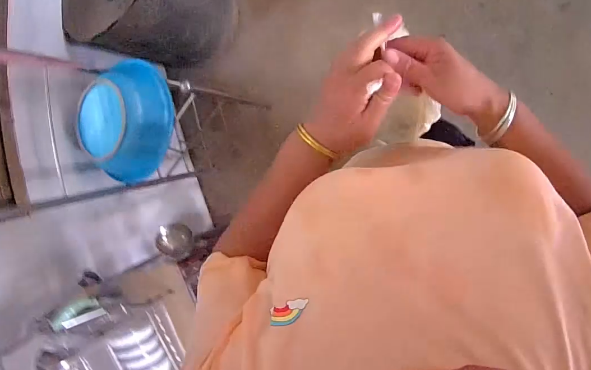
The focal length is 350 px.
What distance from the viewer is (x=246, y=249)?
38.2 centimetres

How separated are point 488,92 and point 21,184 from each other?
40.56 inches

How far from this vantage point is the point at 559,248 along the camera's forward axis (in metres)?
0.189

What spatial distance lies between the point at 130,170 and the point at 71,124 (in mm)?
272

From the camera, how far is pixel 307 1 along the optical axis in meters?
1.374

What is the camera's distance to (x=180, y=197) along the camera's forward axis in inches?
58.95

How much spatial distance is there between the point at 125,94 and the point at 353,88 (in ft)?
2.473

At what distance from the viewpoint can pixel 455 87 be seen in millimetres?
305

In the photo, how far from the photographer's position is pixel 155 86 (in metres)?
0.877

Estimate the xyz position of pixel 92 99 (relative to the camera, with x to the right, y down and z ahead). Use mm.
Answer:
(-595, -236, 855)

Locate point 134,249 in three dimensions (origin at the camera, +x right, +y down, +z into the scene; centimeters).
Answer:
(-57.4, 23.7, 112.3)

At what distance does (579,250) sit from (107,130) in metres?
1.011

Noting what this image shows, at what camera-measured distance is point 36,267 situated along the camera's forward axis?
0.679 m

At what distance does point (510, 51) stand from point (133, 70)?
140.9cm

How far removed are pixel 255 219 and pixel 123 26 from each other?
0.855m

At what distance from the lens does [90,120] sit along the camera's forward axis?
34.26 inches

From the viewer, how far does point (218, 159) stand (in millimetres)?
1563

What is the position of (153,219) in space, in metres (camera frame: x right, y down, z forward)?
(-0.562, 0.141, 1.280)
